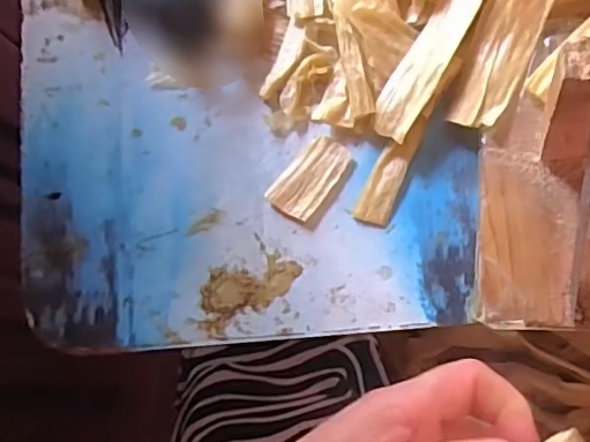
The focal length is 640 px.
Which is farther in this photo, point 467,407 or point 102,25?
point 102,25

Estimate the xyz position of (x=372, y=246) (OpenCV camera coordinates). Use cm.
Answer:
(4.2, 1.4, 33.3)

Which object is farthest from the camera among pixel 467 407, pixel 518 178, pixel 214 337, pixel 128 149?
pixel 128 149

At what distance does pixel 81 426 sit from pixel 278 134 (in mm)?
422

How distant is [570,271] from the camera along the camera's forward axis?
290 millimetres

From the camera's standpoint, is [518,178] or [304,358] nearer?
[518,178]

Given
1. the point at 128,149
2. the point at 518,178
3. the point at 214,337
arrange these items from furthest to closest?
the point at 128,149 > the point at 214,337 > the point at 518,178

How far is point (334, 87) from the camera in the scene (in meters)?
0.350

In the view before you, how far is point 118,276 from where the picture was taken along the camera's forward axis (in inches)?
14.09

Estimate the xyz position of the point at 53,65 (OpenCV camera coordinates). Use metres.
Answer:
(-0.131, -0.084, 0.397)

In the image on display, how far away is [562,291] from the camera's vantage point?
0.289 meters

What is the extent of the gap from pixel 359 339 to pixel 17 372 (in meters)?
0.318

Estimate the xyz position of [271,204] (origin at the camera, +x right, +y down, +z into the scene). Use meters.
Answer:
(-0.010, -0.007, 0.349)

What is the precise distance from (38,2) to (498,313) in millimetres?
311

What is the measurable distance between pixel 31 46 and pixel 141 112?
0.249 feet

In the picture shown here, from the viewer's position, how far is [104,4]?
15.68 inches

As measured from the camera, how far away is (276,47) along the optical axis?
0.368m

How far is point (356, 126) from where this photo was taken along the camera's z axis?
1.132 ft

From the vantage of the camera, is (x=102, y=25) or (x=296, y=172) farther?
(x=102, y=25)

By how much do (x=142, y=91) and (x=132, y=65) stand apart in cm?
1.8

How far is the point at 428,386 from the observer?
252 mm

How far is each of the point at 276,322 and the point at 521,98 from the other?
16.7 centimetres

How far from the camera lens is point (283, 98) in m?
0.356
